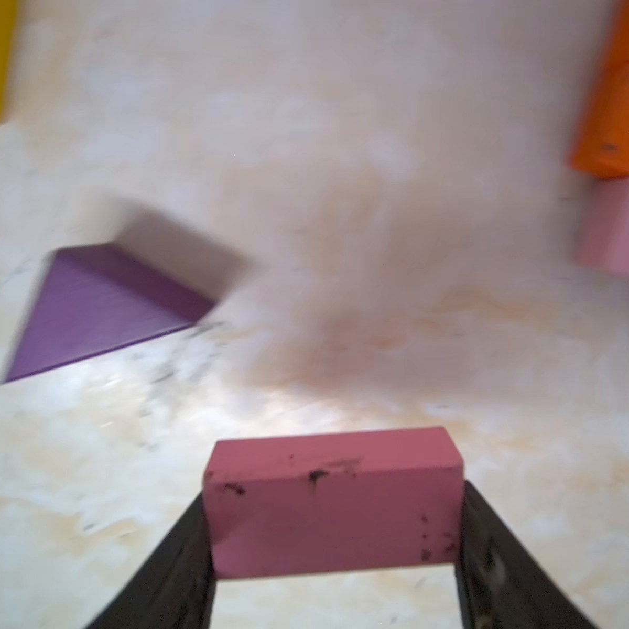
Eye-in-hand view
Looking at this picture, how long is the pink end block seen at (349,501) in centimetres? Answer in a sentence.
The estimate for the length of the pink end block seen at (349,501) is 6.2 cm.
